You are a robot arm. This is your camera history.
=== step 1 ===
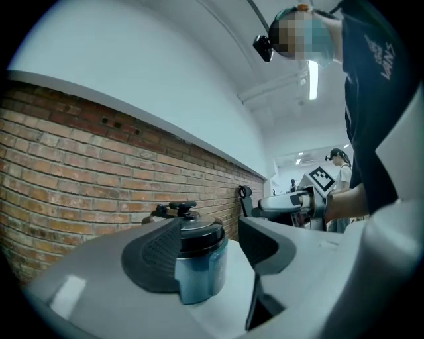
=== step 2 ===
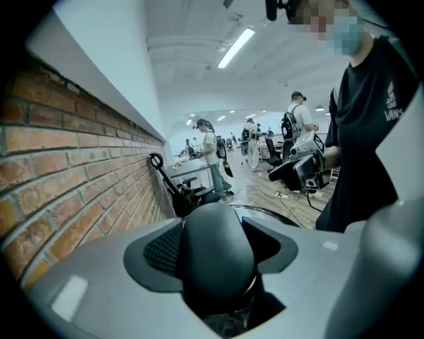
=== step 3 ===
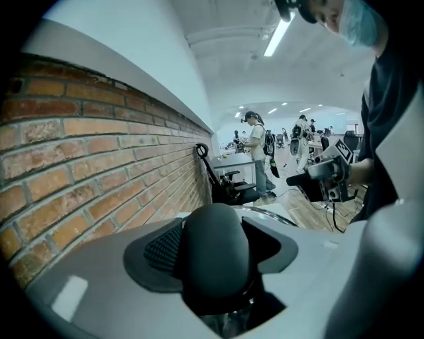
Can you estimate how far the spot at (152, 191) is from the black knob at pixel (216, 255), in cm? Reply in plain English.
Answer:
Looks like 43.6 centimeters.
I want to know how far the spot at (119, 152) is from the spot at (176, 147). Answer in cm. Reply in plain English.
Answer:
Estimated: 45.6 centimeters.
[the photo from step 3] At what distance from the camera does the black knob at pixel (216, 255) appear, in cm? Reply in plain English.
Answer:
Around 6.9 centimeters.
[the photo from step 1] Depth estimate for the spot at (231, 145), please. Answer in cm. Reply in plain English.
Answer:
Roughly 102.5 centimeters.
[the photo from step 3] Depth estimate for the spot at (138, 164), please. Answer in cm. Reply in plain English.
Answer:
35.5 centimeters, roughly.
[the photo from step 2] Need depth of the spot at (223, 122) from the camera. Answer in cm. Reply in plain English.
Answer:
About 431.1 centimeters from the camera.
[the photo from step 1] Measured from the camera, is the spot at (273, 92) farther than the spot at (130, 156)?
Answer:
yes
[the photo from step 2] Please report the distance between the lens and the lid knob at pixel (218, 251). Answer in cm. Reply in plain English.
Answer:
I'd estimate 7.2 centimeters.
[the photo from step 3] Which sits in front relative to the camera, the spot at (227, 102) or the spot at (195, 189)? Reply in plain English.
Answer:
The spot at (195, 189) is nearer the lens.
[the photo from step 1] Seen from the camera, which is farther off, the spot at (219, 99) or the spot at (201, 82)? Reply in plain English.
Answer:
The spot at (219, 99) is more distant.
